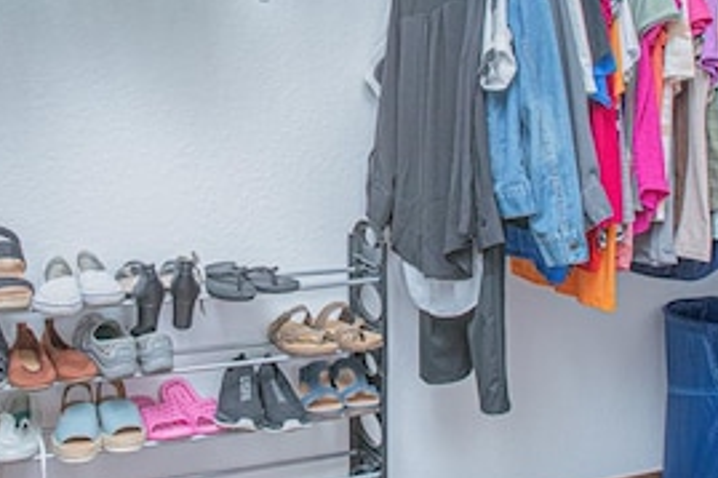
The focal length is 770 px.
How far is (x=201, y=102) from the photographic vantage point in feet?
5.89

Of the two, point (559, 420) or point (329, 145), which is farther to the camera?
point (559, 420)

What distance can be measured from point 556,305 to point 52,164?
4.69 feet

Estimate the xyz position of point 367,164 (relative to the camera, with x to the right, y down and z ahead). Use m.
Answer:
(0.02, -0.20, 2.00)

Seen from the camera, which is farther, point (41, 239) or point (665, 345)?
point (665, 345)

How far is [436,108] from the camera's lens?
5.15 feet

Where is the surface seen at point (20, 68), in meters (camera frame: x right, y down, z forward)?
(-0.75, -0.38, 1.63)

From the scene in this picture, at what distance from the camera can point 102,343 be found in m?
1.57

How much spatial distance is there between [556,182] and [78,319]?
43.1 inches

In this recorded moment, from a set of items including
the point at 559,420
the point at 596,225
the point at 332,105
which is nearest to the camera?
the point at 596,225

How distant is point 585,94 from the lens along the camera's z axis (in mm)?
1512

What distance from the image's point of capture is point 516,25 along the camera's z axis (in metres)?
1.49

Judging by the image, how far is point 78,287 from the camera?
150cm

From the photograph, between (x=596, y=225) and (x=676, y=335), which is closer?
(x=596, y=225)

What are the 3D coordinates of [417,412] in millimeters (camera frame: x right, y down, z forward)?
(150, 455, 2145)

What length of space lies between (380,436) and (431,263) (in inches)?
20.3

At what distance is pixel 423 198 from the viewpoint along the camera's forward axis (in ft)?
5.17

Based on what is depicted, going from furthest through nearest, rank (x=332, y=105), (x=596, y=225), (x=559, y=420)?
(x=559, y=420), (x=332, y=105), (x=596, y=225)

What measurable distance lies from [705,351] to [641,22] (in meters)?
0.97

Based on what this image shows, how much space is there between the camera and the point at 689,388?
7.28 ft

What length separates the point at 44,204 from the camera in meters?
1.69

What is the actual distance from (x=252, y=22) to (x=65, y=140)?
52 centimetres

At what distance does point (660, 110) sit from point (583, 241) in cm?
39
